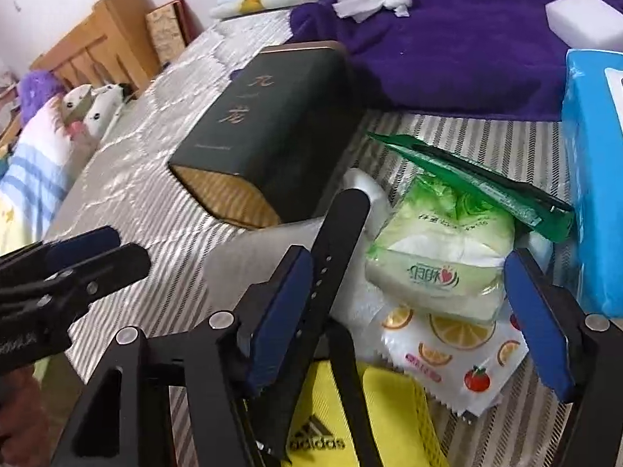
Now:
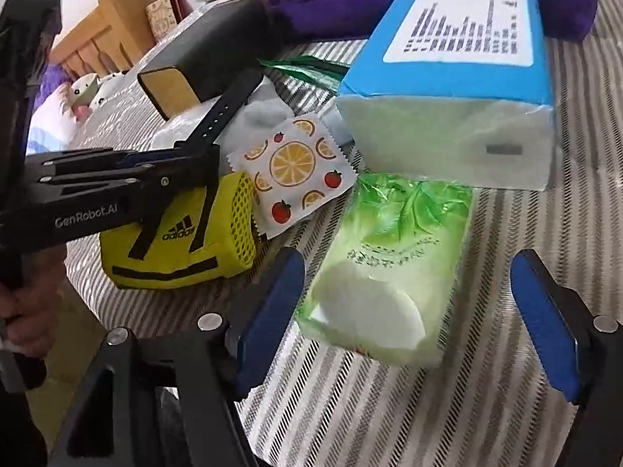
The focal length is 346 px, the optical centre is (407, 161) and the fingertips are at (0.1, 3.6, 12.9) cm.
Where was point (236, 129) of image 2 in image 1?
[360, 286]
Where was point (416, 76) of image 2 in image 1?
out of view
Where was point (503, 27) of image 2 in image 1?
out of view
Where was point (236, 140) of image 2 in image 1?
[365, 305]
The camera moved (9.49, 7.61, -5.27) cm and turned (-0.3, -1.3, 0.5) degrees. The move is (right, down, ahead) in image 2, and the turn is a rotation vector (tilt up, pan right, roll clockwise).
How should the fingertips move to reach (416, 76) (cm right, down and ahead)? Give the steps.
In image 1: out of view, so can't triangulate
Estimated depth ≈ 13.4 cm
Right of the camera = (x − centre x) × depth / focal length = (416 − 407) × 13.4 / 346 = 0.3 cm
Down from the camera = (y − centre y) × depth / focal length = (76 − 161) × 13.4 / 346 = -3.3 cm
Offset = (right, down, depth) − fingertips = (0.3, -3.3, 13.4) − (0.1, 3.6, 12.9) = (0.2, -6.9, 0.5) cm
Would closing now pinch that exact spot? no
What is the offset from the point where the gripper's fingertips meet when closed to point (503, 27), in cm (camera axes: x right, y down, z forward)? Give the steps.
In image 1: out of view, so can't triangulate
Estimated depth ≈ 14.9 cm
Right of the camera ≈ 4.5 cm
Down from the camera ≈ -6.3 cm
Offset = (right, down, depth) − fingertips = (4.5, -6.3, 14.9) − (0.1, 3.6, 12.9) = (4.4, -9.9, 2.0) cm
Would closing now pinch that exact spot? no
